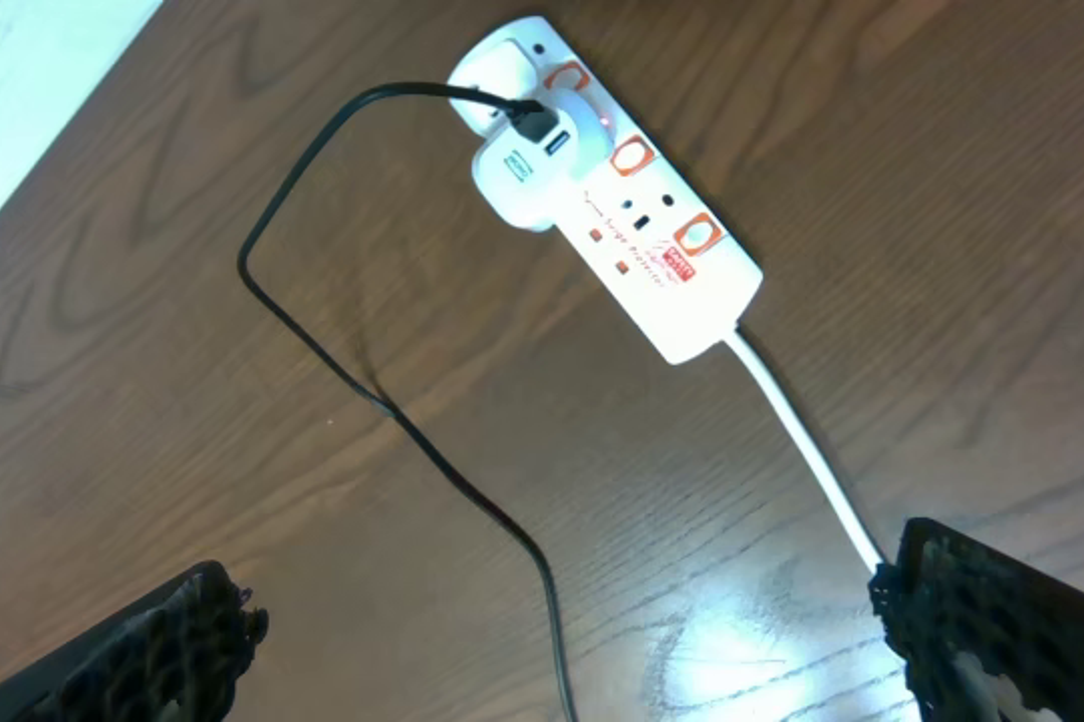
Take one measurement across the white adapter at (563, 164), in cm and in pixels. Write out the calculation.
Physical size ≈ 20.2 cm
Endpoints: (468, 55), (717, 341)
Apparent size = √((717 - 468)² + (341 - 55)²) = 379 px
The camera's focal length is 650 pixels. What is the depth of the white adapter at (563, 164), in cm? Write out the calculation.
Distance from the camera = focal length × physical size / apparent size = 650 × 20.2 / 379 = 34.6 cm
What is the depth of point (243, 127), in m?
0.429
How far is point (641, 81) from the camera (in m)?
0.353
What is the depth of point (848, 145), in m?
0.325
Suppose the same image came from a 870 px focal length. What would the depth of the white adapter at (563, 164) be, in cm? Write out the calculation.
Distance from the camera = focal length × physical size / apparent size = 870 × 20.2 / 379 = 46.4 cm
